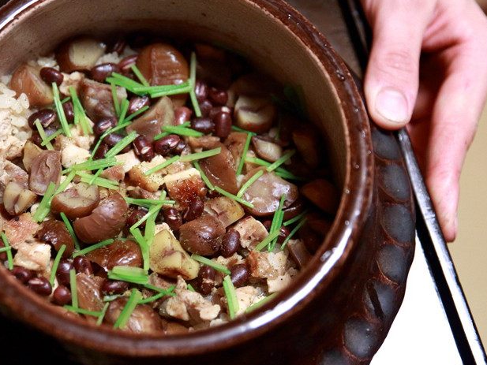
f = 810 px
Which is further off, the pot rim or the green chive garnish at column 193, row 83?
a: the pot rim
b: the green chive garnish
b: the green chive garnish

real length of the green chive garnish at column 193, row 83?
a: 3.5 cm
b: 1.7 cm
a: 3.5 cm

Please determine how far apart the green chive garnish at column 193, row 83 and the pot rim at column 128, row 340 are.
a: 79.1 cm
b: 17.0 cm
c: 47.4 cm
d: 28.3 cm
b: 17.0 cm

